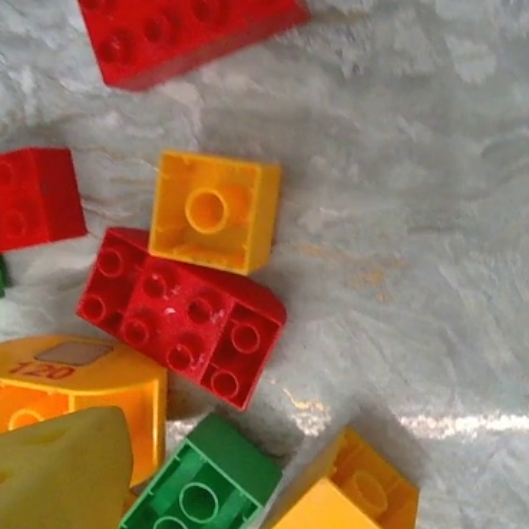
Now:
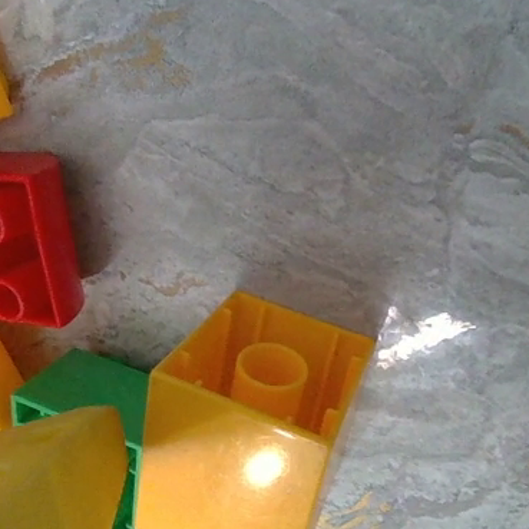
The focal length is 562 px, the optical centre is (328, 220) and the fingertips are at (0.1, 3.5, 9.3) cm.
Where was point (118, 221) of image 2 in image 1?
[290, 350]
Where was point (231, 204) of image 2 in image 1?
[374, 377]
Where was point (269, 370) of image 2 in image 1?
[367, 492]
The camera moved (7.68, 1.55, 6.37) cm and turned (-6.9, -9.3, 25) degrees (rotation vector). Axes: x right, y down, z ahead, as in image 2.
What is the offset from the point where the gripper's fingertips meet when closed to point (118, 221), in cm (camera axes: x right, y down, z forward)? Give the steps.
In image 1: (290, 350)
Lens distortion: small
With the camera's turn undone = (290, 350) rotated by (6.9, 9.3, -25) degrees = (422, 267)
Parallax in x = 422 - 118 = 304 px
Pixels from centre = 422 - 328 = 94 px
Depth = (focal length × move right - pixels from centre × move ahead) / parallax = (562 × 7.68 - 94 × 6.37) / 304 = (4316.16 - 598.78) / 304 = 3717.38 / 304 = 12.2 cm
Right of the camera = (x - centre x) × depth / focal length = (118 - 328) × 12.2 / 562 = -4.6 cm
Down from the camera = (y - centre y) × depth / focal length = (221 - 220) × 12.2 / 562 = 0.0 cm
Offset = (right, down, depth) - fingertips = (-4.6, 0.0, 12.2) - (0.1, 3.5, 9.3) = (-4.7, -3.5, 2.9) cm
Between the fingers? no
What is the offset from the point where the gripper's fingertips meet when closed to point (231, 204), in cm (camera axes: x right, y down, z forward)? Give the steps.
In image 1: (374, 377)
Lens distortion: small
With the camera's turn undone = (374, 377) rotated by (6.9, 9.3, -25) degrees = (512, 258)
Parallax in x = 512 - 231 = 281 px
Pixels from centre = 512 - 328 = 184 px
Depth = (focal length × move right - pixels from centre × move ahead) / parallax = (562 × 7.68 - 184 × 6.37) / 281 = (4316.16 - 1172.08) / 281 = 3144.08 / 281 = 11.2 cm
Right of the camera = (x - centre x) × depth / focal length = (231 - 328) × 11.2 / 562 = -1.9 cm
Down from the camera = (y - centre y) × depth / focal length = (204 - 220) × 11.2 / 562 = -0.3 cm
Offset = (right, down, depth) - fingertips = (-1.9, -0.3, 11.2) - (0.1, 3.5, 9.3) = (-2.0, -3.8, 1.9) cm
Between the fingers? no
